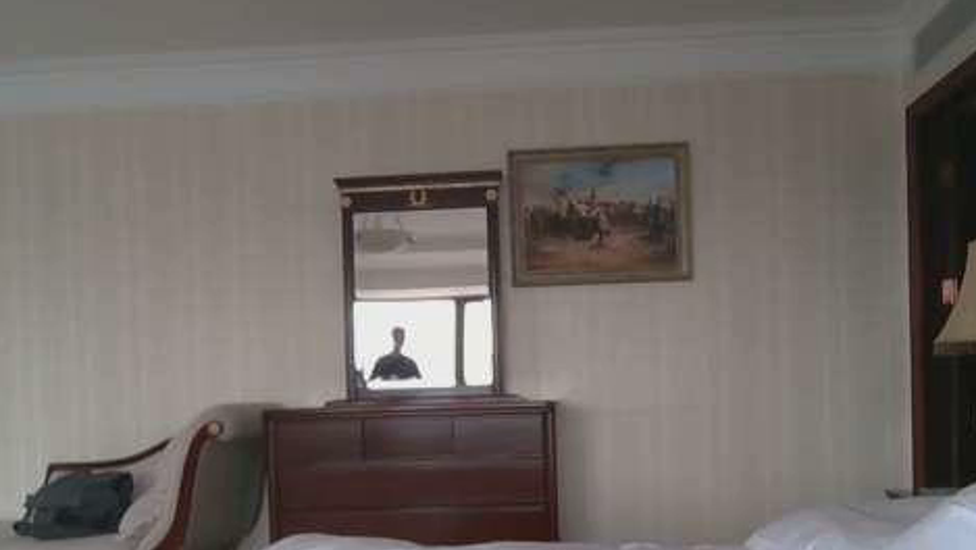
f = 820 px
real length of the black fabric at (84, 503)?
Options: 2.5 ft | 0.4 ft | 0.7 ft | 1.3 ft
1.3 ft
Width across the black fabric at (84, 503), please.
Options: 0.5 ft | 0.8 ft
0.8 ft
